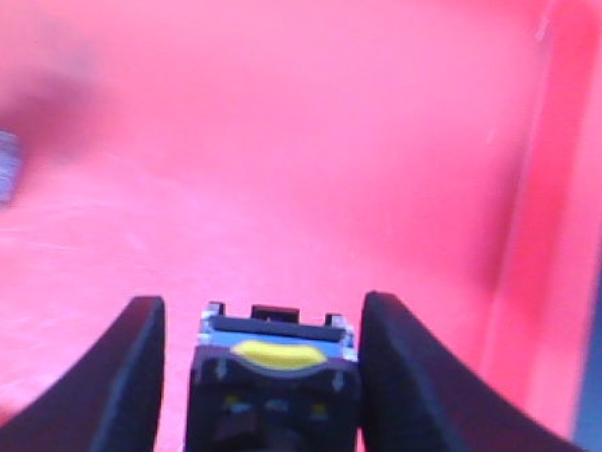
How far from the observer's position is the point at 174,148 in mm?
282

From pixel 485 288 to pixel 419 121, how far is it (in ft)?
0.24

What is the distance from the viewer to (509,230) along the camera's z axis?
10.78 inches

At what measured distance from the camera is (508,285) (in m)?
0.27

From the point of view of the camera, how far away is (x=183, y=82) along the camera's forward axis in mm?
286

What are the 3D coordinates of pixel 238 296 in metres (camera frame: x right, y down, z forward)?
(-0.026, 0.029, 0.274)

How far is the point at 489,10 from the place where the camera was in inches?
11.14

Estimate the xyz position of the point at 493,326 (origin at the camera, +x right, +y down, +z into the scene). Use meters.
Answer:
(0.075, 0.039, 0.270)

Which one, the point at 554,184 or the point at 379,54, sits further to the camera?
the point at 379,54

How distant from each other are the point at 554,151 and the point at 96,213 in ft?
0.61

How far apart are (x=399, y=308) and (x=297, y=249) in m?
0.17

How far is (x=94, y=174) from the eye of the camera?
28.2 cm

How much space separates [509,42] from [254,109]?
4.38 inches

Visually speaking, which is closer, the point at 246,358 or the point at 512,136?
the point at 246,358

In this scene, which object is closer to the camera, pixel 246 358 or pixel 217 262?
pixel 246 358

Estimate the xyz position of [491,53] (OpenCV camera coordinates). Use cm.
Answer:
(8.0, -7.3, 28.2)

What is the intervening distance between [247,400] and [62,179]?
22.5 cm

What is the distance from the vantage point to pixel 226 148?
28.2 cm

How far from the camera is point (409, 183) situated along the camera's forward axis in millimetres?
278

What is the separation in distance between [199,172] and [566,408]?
163mm

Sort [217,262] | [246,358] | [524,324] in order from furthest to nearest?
[217,262], [524,324], [246,358]

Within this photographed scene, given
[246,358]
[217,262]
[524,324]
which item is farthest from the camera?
[217,262]

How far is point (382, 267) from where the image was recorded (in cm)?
27.4
